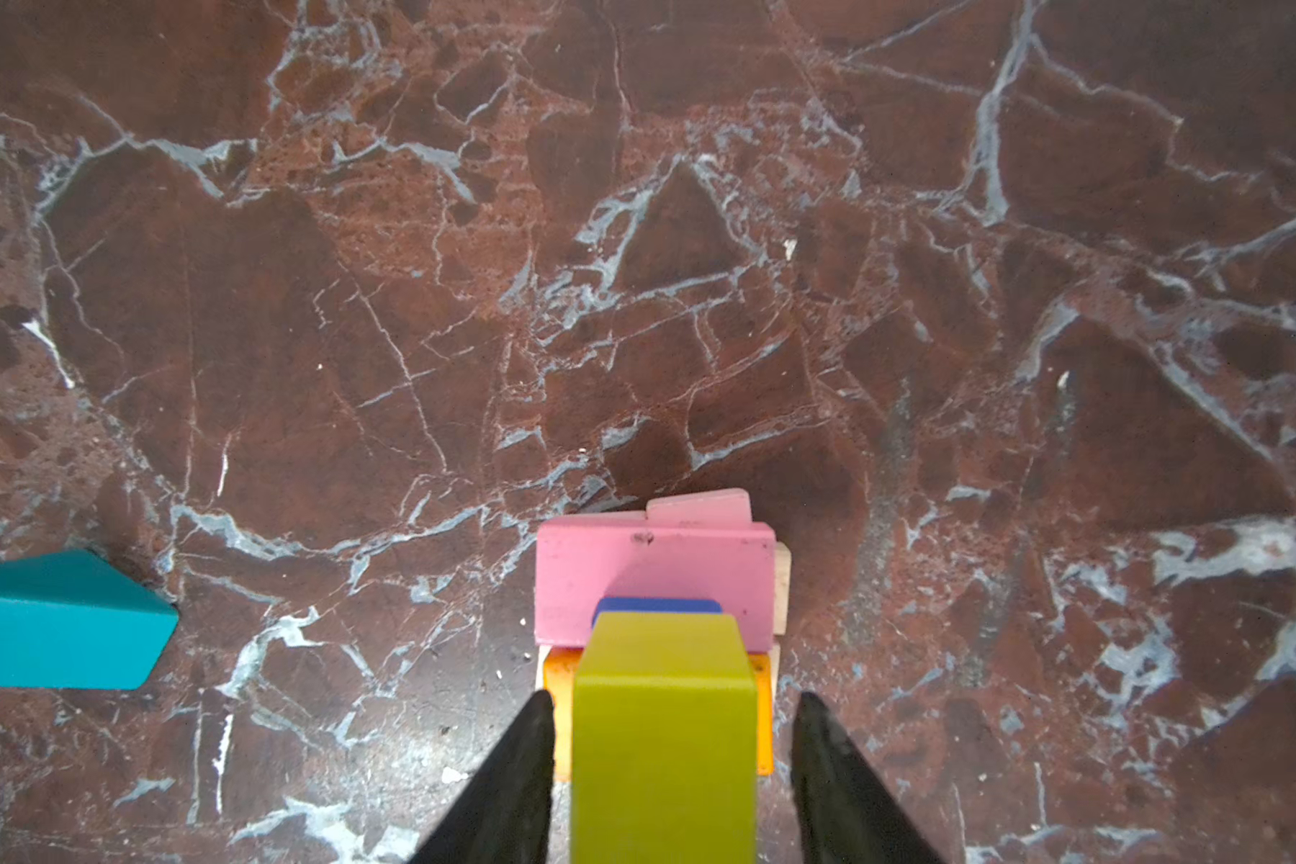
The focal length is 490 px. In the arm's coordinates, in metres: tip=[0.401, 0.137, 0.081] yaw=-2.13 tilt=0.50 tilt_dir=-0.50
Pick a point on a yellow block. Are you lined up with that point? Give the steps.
Yellow block: at (665, 736)
Going straight down, the gripper lands at: (663, 714)
Error right in the picture ≈ 0.000 m
Error up in the picture ≈ 0.005 m, ignoring height (the point only appears below the landing spot because of the viewpoint)
Picture right, in the arm's axes = (cos(yaw), sin(yaw)) = (cos(-2.13), sin(-2.13)) = (-0.531, -0.848)
Picture up, in the arm's axes = (-sin(yaw), cos(yaw)) = (0.848, -0.531)
Move = error right × picture right + error up × picture up = 0.000 × (-0.531, -0.848) + 0.005 × (0.848, -0.531) = (0.004, -0.003) m
New position = tip + move = (0.401, 0.137) + (0.004, -0.003) = (0.405, 0.134) m
Length of the move = √(0.004² + (-0.003)²) = 0.005 m
Lined up (within 0.02 m)? 0.005 < 0.02, so yes
